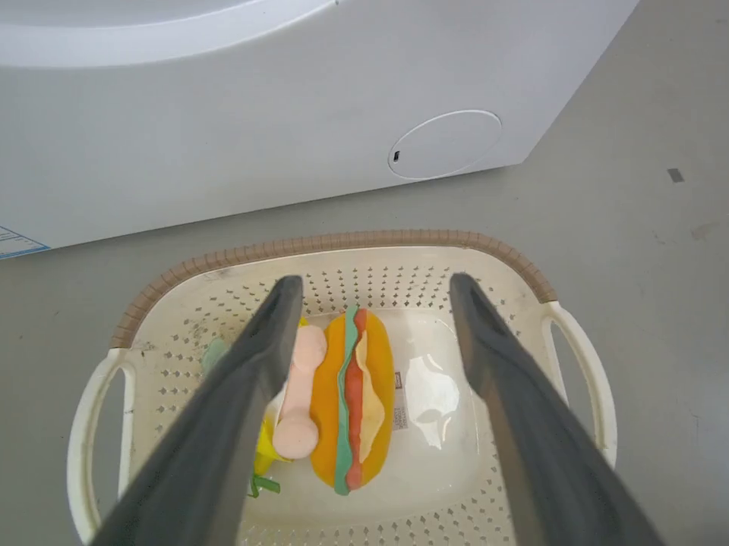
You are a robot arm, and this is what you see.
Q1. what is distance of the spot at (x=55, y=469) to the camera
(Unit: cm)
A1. 37.3 cm from the camera.

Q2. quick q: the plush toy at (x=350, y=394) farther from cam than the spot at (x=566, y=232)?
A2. Nope

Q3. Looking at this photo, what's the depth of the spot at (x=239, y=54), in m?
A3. Estimated at 0.222 m.

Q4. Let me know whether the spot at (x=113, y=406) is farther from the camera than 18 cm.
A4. Yep

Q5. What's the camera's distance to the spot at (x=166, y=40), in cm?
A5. 21.4 cm or so.

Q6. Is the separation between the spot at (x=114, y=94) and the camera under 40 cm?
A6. Yep

